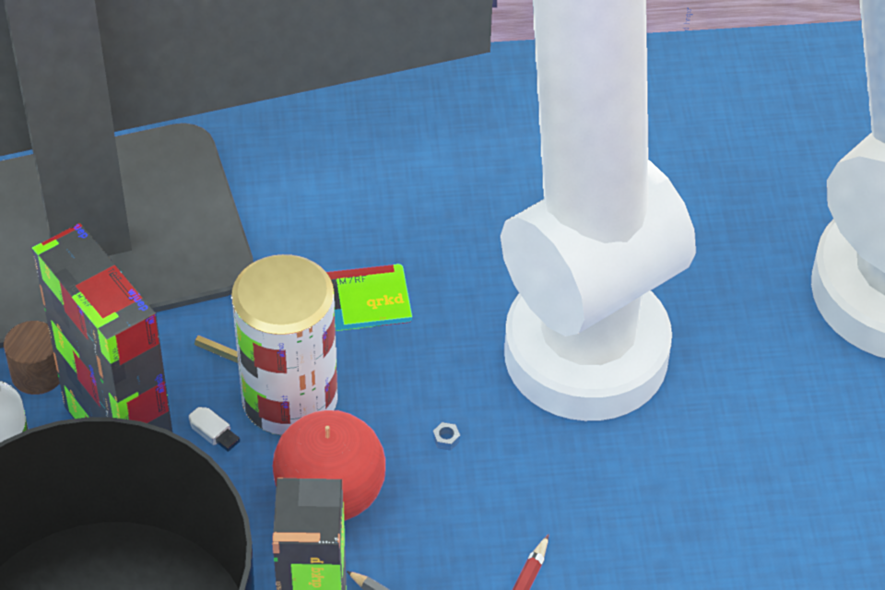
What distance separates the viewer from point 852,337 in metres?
1.565

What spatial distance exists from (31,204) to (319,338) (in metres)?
0.305

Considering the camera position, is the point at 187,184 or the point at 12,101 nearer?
the point at 12,101

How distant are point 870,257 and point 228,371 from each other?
45.1 centimetres

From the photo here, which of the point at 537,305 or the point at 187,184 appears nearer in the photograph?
the point at 537,305

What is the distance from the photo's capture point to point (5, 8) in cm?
141.4

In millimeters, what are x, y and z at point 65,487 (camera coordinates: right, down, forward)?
(-243, 124, 1430)

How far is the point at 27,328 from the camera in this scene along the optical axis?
1.526 metres

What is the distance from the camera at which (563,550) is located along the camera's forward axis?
146.3cm

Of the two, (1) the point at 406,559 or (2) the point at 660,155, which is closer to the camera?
(1) the point at 406,559

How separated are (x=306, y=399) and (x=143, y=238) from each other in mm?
212

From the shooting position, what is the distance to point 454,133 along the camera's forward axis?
66.78 inches

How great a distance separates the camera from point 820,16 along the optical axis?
2036 millimetres

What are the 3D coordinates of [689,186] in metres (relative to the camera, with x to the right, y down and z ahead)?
(0.185, -0.081, 1.665)

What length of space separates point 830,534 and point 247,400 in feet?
1.314

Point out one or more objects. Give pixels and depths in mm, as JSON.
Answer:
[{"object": "nut", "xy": [446, 430], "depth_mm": 1518}, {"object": "cylinder", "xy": [31, 358], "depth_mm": 1510}]

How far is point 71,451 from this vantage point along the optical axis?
1.403 meters

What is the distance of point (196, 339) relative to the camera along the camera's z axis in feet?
5.116
